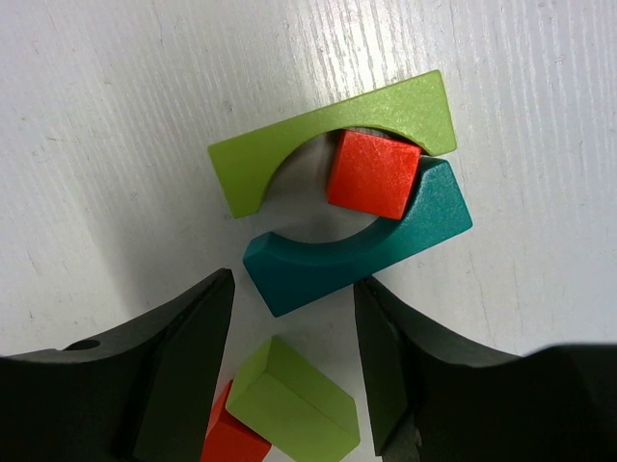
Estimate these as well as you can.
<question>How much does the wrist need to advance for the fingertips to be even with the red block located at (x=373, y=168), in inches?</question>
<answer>0.4 in</answer>
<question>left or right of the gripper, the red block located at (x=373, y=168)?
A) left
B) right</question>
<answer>B)</answer>
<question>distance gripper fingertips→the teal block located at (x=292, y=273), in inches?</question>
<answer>0.8 in</answer>
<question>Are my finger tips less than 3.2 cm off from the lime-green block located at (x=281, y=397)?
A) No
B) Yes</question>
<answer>A)</answer>
